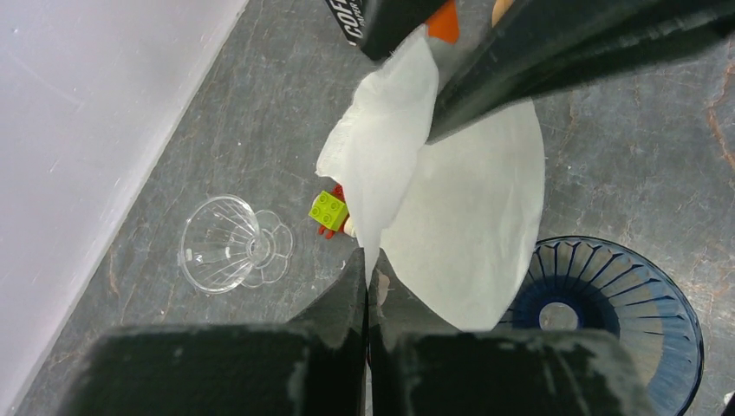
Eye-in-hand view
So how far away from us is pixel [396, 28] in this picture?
11.4 centimetres

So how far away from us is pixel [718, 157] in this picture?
33.3 centimetres

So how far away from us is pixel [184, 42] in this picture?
54.4 centimetres

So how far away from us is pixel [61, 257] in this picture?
54.7 centimetres

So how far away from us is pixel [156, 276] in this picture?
52.5 centimetres

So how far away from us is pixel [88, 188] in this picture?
53.3 centimetres

